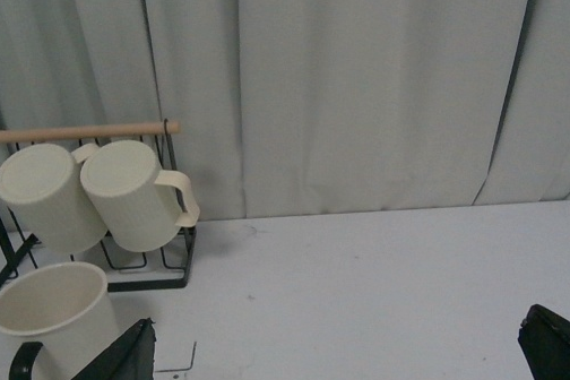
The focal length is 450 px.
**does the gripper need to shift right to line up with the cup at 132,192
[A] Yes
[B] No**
B

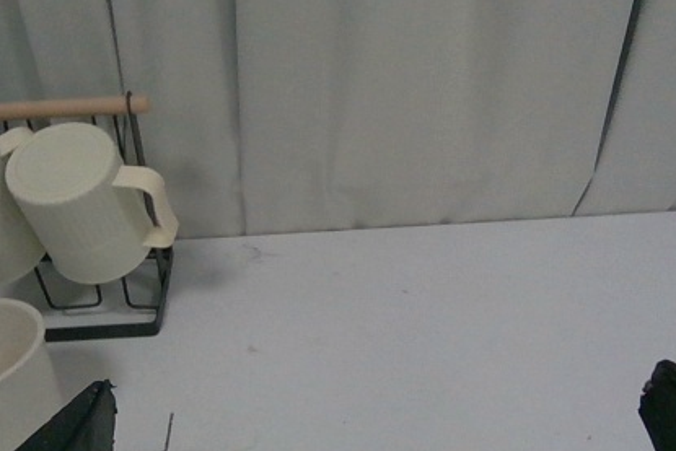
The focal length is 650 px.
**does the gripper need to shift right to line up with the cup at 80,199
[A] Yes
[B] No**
B

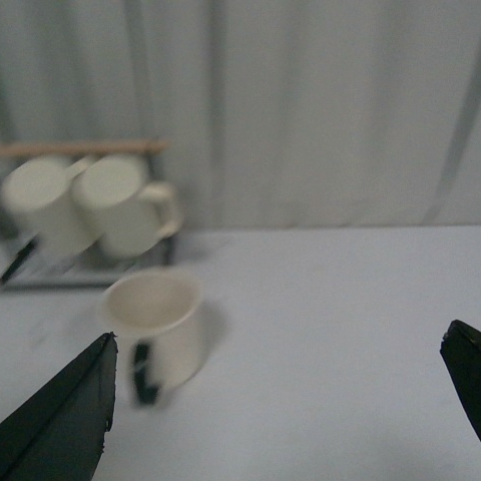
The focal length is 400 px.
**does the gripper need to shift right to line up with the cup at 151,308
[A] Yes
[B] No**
B

